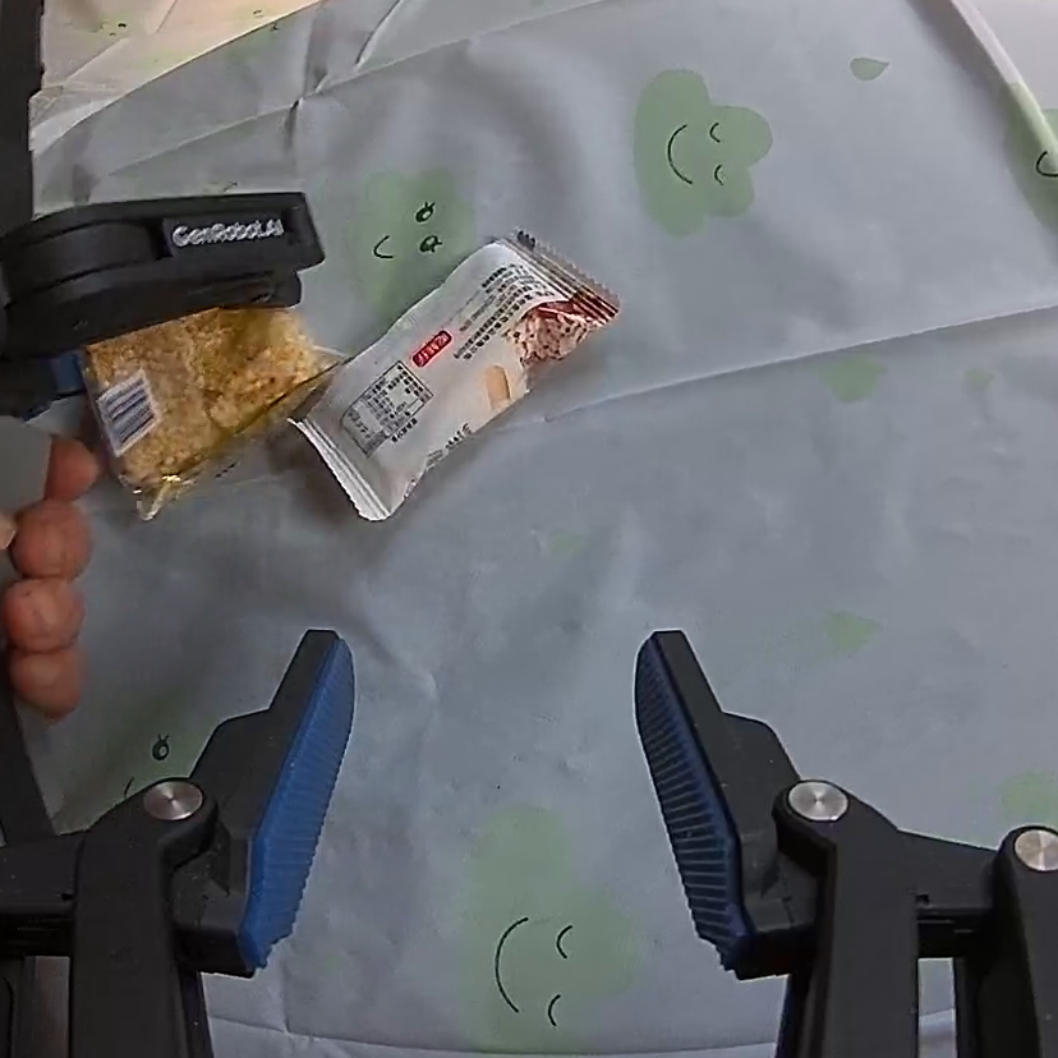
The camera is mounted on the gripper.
In this image, is the packet seen at column 513, row 312 narrower than 0.09m? Format: JSON

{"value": true}

How long is the packet seen at column 513, row 312 physically (metres)? No need to be exact. Format: JSON

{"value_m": 0.09}

what depth is the packet seen at column 513, row 312 at
[metres] No need to be exact. Format: JSON

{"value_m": 0.21}

